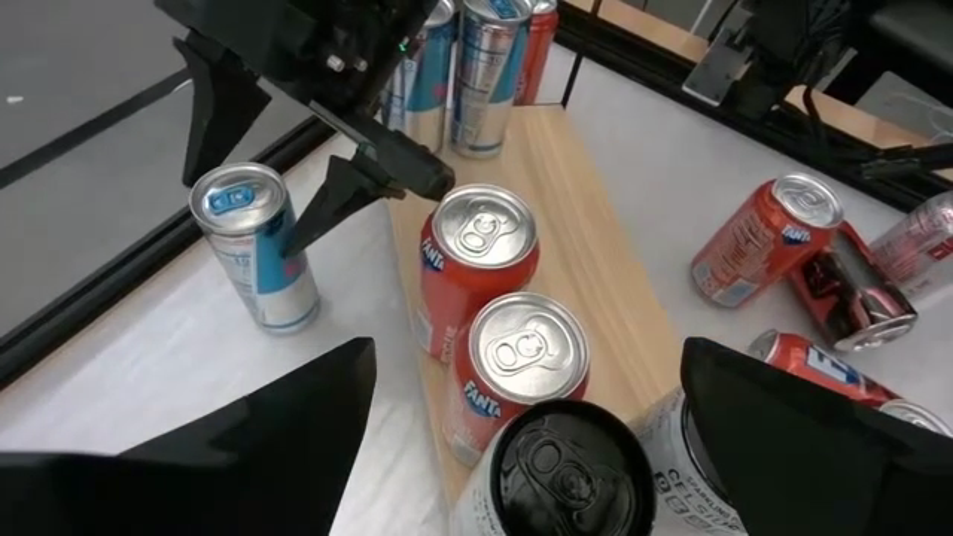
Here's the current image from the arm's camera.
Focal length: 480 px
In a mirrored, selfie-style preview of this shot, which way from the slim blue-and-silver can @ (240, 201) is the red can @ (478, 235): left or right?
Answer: left
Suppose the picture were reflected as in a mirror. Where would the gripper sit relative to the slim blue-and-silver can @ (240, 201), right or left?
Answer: left
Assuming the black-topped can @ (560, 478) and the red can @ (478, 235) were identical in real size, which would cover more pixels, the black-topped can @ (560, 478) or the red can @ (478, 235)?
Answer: the black-topped can
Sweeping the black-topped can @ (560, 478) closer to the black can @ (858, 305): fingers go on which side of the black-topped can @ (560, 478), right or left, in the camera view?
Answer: left
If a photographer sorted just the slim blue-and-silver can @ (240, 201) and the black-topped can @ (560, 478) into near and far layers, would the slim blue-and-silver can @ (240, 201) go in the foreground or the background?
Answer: the background
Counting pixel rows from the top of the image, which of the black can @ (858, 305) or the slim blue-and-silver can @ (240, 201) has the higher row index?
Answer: the black can
